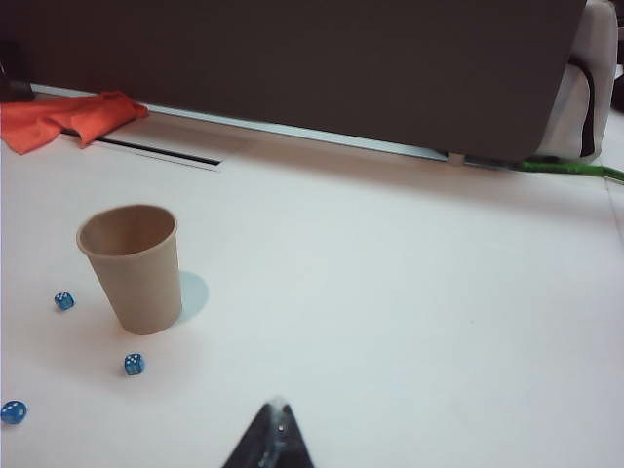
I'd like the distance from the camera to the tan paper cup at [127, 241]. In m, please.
0.384

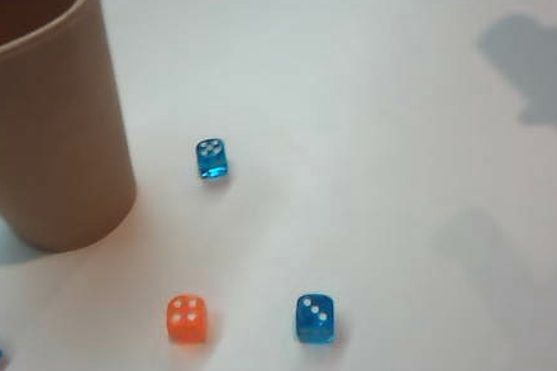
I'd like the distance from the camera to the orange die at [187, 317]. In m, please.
0.182

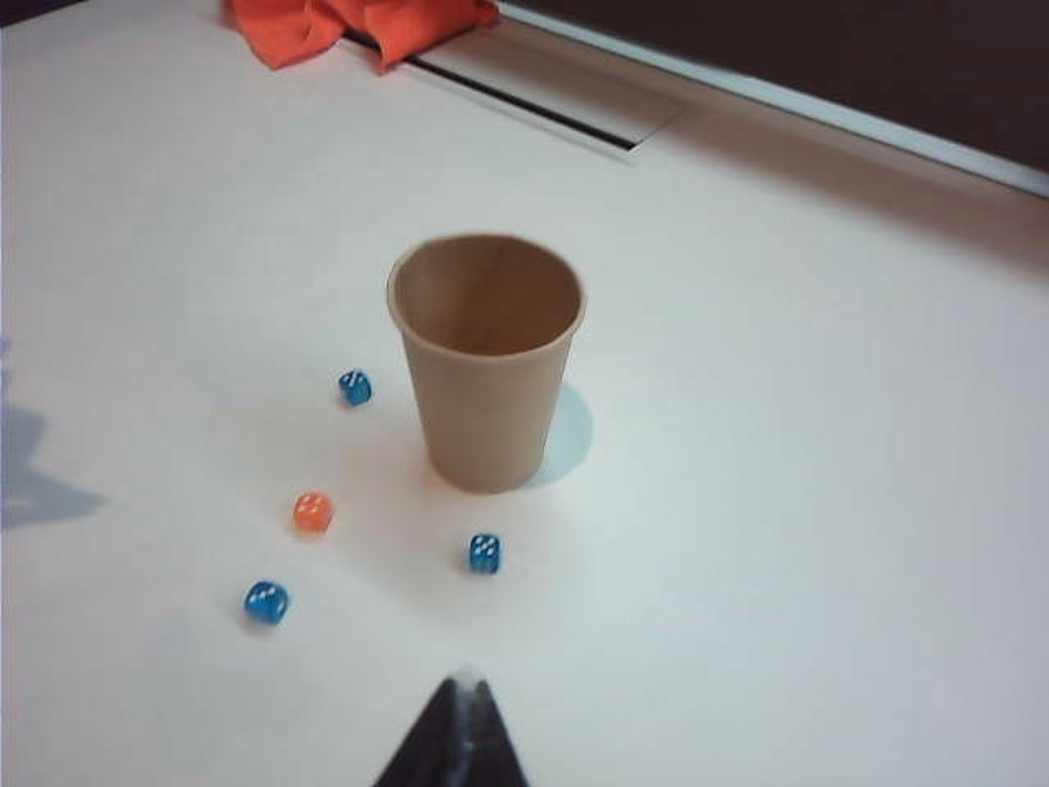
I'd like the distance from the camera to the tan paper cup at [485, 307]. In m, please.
0.316

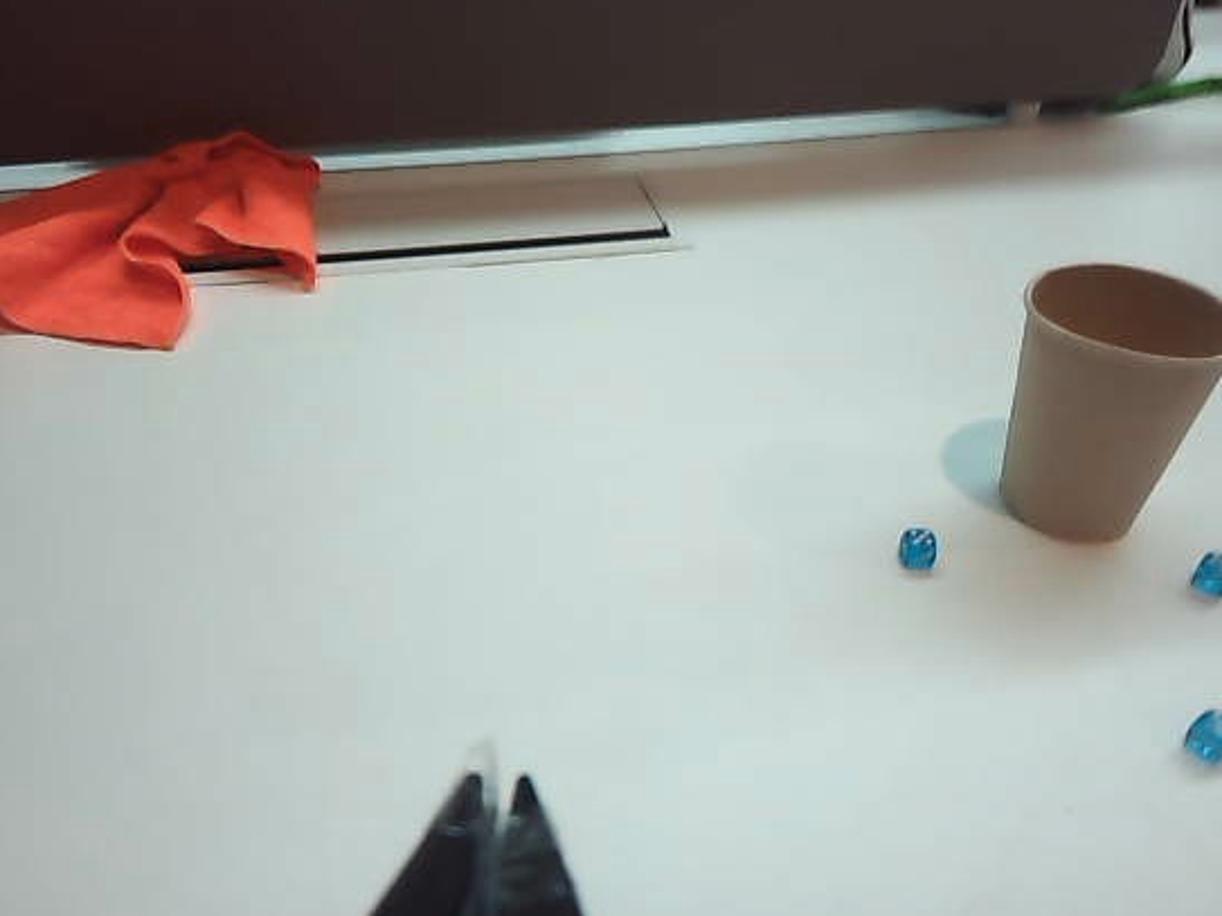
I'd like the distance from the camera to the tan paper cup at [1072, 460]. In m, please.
0.391

